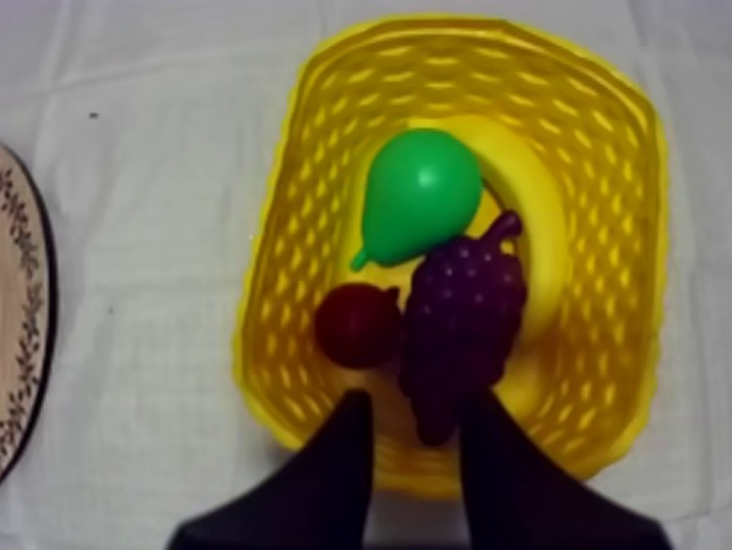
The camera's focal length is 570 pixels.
Estimate the small red fruit at 357,326's real width, not how big it looks in the image.
=> 4.6 centimetres
What width must the gripper clear to close on the green pear at 418,195?
=> 6.1 centimetres
Give the depth of the green pear at 418,195 relative to the camera.
=> 28.9 centimetres
Tell me how far into the scene the yellow basket at 621,119 sits, measured from the camera.
=> 27.9 centimetres
